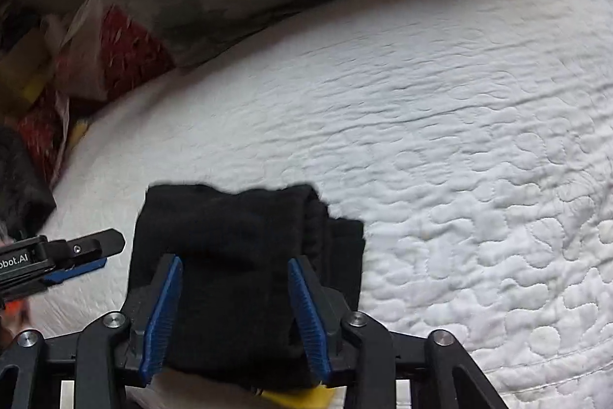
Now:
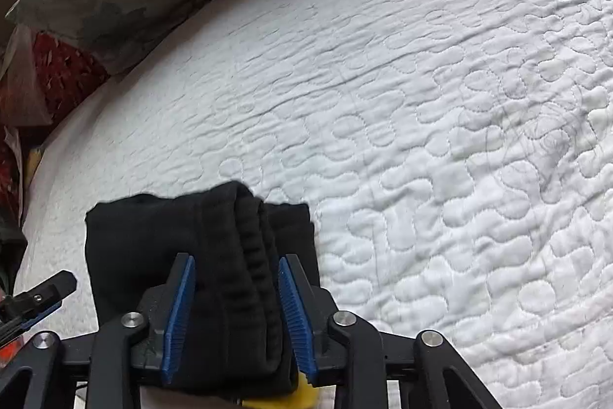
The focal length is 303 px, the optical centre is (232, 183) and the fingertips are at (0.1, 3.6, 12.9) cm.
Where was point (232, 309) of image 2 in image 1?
[274, 290]
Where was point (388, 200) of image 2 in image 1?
[433, 232]
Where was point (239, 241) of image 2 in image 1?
[301, 235]
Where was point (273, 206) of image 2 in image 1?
[331, 219]
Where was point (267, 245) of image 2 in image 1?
[323, 246]
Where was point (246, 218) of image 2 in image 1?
[313, 215]
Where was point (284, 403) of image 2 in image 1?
[300, 399]
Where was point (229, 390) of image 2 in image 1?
[252, 378]
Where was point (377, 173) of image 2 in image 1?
[427, 207]
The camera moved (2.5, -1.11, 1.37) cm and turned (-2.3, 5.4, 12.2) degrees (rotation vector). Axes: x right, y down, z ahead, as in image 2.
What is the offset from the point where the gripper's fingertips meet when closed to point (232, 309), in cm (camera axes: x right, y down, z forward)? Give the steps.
Match in image 1: (274, 290)
Lens distortion: too large to triangulate
Depth ≈ 14.3 cm
Right of the camera ≈ 0.0 cm
Down from the camera ≈ 6.3 cm
Offset = (right, down, depth) - fingertips = (0.0, 6.3, 14.3) - (0.1, 3.6, 12.9) = (-0.1, 2.7, 1.4) cm
Is that point where the fingertips would close? no
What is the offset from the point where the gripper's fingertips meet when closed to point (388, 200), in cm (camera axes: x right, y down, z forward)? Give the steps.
Match in image 1: (433, 232)
Lens distortion: large, but it mostly cancels out here
With the camera's turn undone = (433, 232) rotated by (2.3, -5.4, -12.2) degrees = (398, 179)
Parallax in y = 179 - 200 = -21 px
Pixels from centre = 179 - 183 = -4 px
Depth = (focal length · move down - pixels from centre · move ahead) / parallax = (303 · (-1.11) - (-4) · 1.37) / (-21) = (-336.33 - (-5.48)) / (-21) = -330.85 / (-21) = 15.8 cm
Right of the camera ≈ 9.0 cm
Down from the camera ≈ 1.0 cm
Offset = (right, down, depth) - fingertips = (9.0, 1.0, 15.8) - (0.1, 3.6, 12.9) = (8.9, -2.6, 2.9) cm
Is that point where the fingertips would close? no
